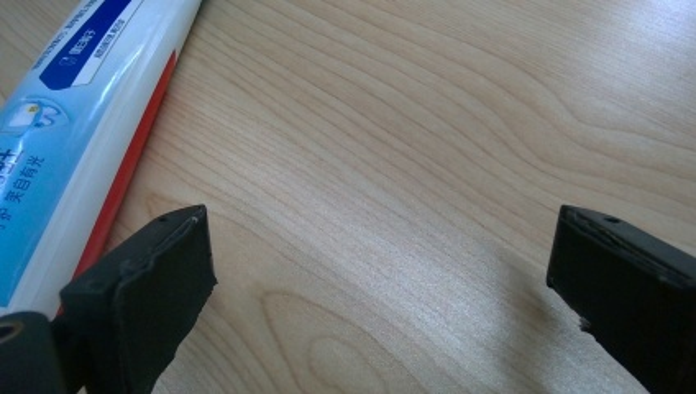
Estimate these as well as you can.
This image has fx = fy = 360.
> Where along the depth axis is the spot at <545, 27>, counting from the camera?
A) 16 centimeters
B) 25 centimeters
A
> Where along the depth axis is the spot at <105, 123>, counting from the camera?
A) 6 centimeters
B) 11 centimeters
B
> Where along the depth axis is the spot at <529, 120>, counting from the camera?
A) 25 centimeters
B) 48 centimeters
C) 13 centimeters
C
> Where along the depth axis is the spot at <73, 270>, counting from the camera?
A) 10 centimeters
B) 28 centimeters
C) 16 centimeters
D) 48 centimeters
A
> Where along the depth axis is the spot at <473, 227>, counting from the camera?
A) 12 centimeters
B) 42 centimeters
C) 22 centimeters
A
